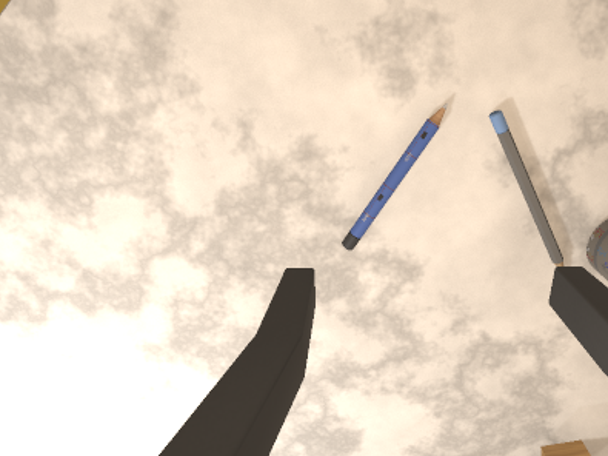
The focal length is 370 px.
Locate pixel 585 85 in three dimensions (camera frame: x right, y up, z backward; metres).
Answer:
(0.185, 0.093, -0.204)

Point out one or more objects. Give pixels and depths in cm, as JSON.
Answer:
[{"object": "pencil", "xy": [525, 187], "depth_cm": 23.1}, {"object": "pen", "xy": [394, 179], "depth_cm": 23.9}]

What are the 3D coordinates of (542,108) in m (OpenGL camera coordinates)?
(0.160, 0.079, -0.214)

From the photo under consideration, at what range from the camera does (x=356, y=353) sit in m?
0.32

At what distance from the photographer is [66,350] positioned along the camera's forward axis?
0.35m

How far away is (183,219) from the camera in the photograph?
28.2 cm

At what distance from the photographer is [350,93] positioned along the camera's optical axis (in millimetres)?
227

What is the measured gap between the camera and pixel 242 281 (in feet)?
0.99

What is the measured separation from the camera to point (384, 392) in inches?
13.23

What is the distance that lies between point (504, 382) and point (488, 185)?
0.19 metres

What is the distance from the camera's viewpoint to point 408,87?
0.722ft

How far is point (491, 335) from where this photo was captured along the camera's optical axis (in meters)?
0.30

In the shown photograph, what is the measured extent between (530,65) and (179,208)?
0.26 meters
